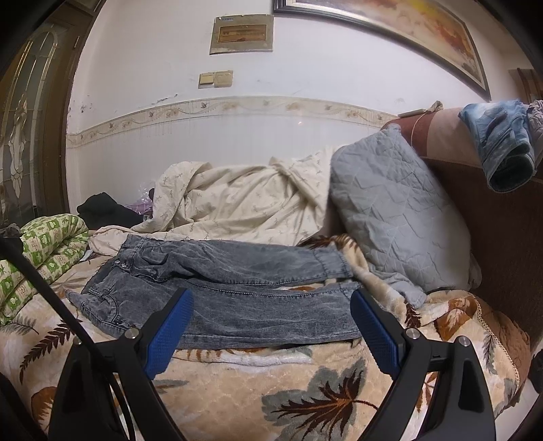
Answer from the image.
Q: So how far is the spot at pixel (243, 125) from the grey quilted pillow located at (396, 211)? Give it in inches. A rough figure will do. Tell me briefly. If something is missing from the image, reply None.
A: Around 30 inches, point to point.
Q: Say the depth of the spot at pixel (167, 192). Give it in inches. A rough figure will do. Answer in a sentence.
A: I'd estimate 24 inches.
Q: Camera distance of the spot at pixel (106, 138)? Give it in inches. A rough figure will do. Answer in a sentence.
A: I'd estimate 33 inches.
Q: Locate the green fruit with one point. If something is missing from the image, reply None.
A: None
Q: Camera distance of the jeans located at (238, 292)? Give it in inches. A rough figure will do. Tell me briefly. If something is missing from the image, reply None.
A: Roughly 16 inches.
